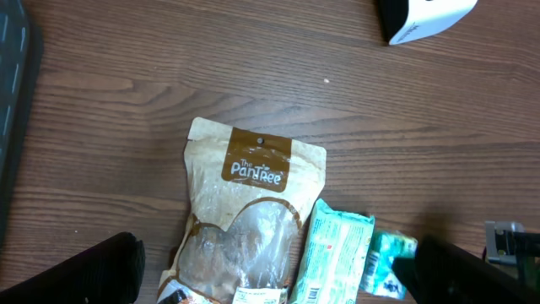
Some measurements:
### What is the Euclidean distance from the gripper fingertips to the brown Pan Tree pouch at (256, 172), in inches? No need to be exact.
8

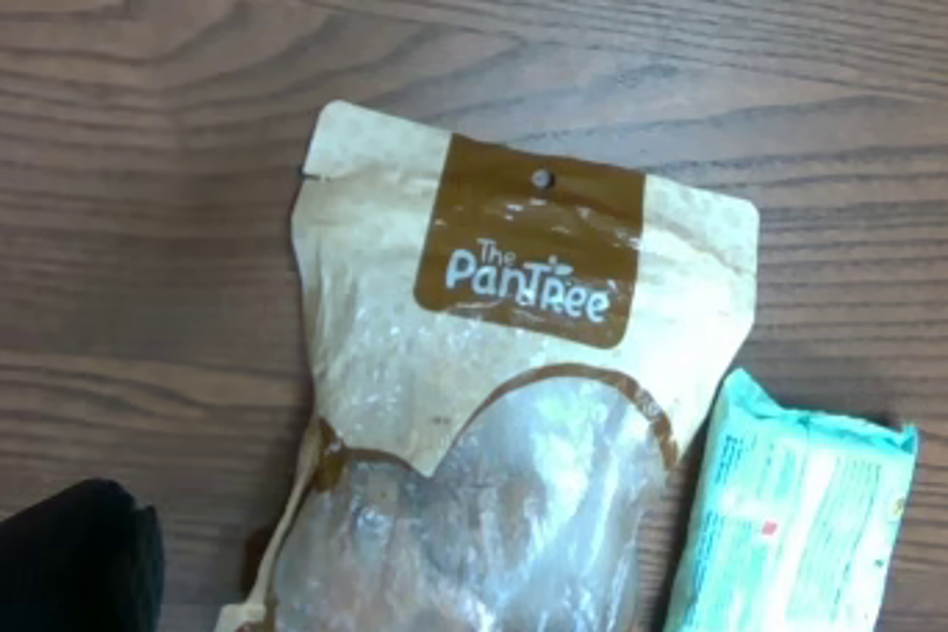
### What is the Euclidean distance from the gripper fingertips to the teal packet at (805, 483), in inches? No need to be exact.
9

